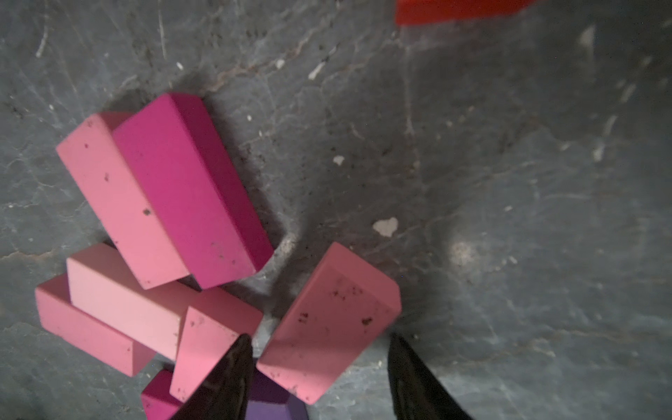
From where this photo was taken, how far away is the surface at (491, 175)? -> 7.1 cm
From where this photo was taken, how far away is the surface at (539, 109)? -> 6.3 cm
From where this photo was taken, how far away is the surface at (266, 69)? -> 7.7 cm
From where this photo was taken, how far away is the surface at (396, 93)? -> 7.0 cm
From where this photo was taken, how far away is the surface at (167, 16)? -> 7.9 cm
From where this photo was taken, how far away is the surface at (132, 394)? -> 16.2 cm
